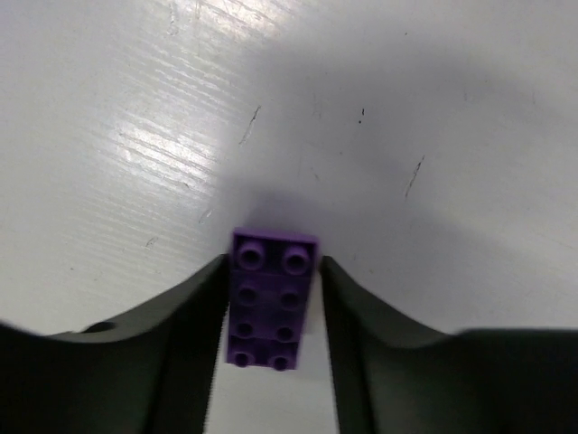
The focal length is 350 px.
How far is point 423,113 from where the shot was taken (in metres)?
0.123

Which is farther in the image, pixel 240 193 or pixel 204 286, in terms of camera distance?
pixel 240 193

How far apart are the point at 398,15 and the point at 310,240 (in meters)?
0.080

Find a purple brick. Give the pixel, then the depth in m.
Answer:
(271, 312), 0.137 m

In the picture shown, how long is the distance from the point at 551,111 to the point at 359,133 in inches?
2.62

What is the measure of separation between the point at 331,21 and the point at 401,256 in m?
0.092

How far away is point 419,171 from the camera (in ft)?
0.431

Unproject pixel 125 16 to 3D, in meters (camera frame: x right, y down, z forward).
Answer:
(-0.052, -0.065, 0.113)

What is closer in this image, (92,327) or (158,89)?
(92,327)

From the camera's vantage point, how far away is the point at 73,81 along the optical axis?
0.121 metres

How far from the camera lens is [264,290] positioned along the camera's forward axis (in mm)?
133

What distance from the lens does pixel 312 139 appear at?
5.02 inches

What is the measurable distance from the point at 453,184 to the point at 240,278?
0.088 meters

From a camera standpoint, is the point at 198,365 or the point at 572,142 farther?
the point at 572,142

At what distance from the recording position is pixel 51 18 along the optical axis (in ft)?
0.373

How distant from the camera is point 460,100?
0.121m

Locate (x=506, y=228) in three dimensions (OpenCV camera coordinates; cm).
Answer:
(8.7, 0.4, 14.0)

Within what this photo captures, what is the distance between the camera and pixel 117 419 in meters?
0.061
